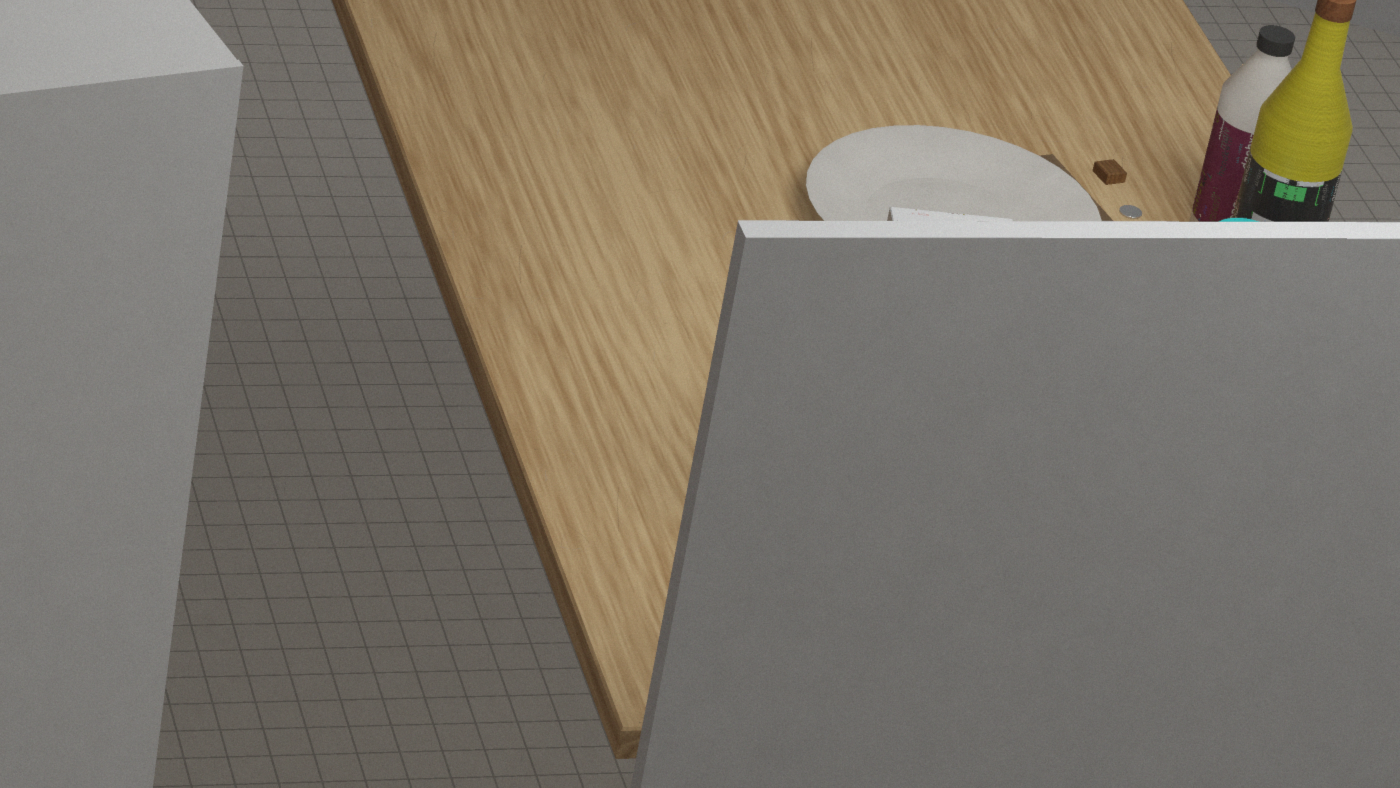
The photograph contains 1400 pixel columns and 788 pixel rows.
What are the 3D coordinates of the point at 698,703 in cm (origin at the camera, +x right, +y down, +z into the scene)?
(-0.1, 21.1, 348.1)

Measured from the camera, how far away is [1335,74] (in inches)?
160.28

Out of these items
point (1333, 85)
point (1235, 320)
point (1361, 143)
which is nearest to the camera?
point (1235, 320)

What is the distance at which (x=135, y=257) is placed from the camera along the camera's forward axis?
3.094 metres

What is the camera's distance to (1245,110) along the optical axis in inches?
165.93

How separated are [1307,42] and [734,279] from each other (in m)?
0.923

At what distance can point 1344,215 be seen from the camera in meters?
6.082

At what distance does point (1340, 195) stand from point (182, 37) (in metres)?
3.237

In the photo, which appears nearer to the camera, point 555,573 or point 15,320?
point 15,320

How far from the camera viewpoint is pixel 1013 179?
430.3 centimetres

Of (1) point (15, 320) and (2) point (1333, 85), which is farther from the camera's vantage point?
(2) point (1333, 85)

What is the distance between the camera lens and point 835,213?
4.200 metres

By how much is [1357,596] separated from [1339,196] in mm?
2592

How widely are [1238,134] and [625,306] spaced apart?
21.68 inches

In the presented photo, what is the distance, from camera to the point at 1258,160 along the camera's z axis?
410.7 cm

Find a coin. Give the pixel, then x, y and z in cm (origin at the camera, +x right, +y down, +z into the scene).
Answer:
(1130, 211), at (36.3, -15.4, 431.0)

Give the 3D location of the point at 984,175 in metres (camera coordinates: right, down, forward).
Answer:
(0.240, -0.184, 4.306)

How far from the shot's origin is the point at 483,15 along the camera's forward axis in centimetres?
442.1
